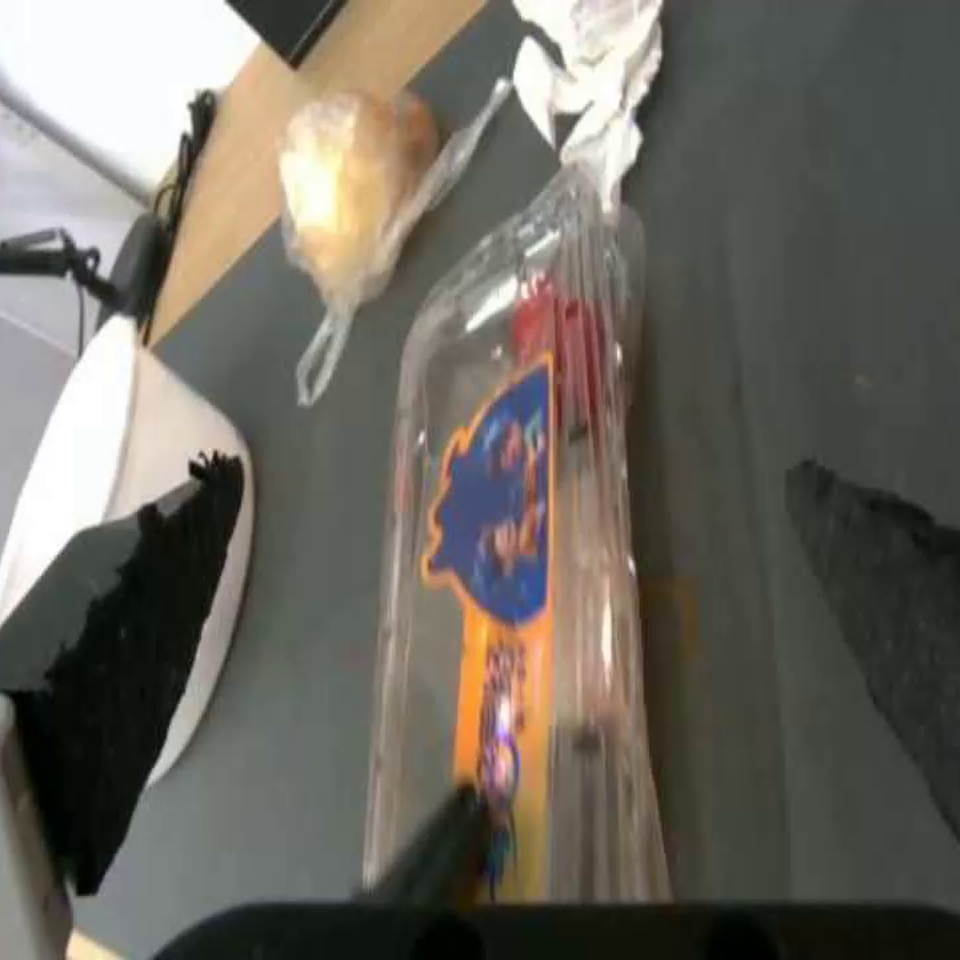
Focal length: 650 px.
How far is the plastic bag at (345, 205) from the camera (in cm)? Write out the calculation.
True size ~ 7.6 cm
Edge pixels: (279, 163), (403, 242)
Apparent size = sqrt((403 - 279)**2 + (242 - 163)**2) = 147 px
Distance from the camera = focal length * true size / apparent size = 650 * 7.6 / 147 = 33.6 cm
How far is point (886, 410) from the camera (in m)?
0.167
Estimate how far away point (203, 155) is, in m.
0.757
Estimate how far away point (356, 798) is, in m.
0.270
